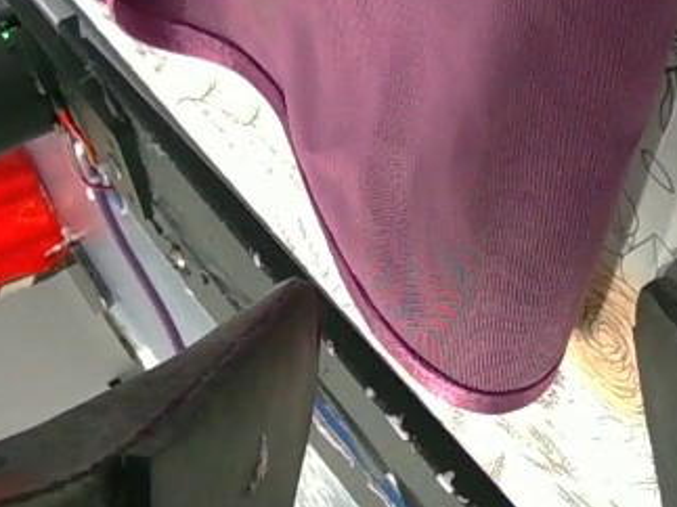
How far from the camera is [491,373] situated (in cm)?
15.8

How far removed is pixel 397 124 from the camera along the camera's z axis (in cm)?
15.1

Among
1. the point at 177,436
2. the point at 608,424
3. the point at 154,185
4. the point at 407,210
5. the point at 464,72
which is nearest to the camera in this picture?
the point at 177,436

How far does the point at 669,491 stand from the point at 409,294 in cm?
5.9

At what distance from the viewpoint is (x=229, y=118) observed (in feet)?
0.97

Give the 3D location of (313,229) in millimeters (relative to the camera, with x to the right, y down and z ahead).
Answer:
(-7, -8, 282)

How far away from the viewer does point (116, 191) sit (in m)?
0.53

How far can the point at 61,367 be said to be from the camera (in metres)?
2.34

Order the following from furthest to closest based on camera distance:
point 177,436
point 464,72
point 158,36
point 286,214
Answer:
point 286,214 > point 158,36 > point 464,72 > point 177,436

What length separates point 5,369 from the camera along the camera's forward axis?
2.29 m

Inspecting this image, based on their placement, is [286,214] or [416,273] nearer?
[416,273]

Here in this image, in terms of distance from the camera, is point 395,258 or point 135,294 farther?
point 135,294

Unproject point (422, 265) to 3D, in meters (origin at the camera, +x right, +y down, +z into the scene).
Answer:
(0.015, 0.002, 0.156)

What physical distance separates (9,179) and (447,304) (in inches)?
32.07

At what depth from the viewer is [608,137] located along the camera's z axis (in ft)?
0.38

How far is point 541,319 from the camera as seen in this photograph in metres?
0.15

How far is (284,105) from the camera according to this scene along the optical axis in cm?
22.1

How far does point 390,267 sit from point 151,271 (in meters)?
0.42

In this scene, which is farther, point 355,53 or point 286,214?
point 286,214

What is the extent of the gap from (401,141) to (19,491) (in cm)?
9.5

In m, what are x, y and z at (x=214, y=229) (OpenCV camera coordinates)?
(-0.049, -0.011, 0.386)

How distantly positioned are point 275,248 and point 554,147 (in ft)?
0.76

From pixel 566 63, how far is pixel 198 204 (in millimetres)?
293
